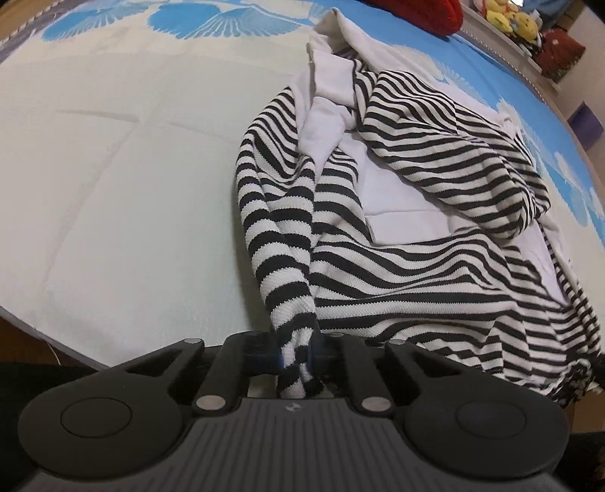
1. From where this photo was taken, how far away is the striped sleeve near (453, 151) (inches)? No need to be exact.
10
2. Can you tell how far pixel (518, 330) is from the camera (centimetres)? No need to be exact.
20
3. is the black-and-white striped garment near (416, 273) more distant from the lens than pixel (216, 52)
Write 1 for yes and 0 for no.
0
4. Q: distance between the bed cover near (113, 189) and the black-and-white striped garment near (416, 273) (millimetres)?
245
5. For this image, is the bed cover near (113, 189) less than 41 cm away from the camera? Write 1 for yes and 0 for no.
1
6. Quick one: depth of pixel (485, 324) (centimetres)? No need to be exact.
18
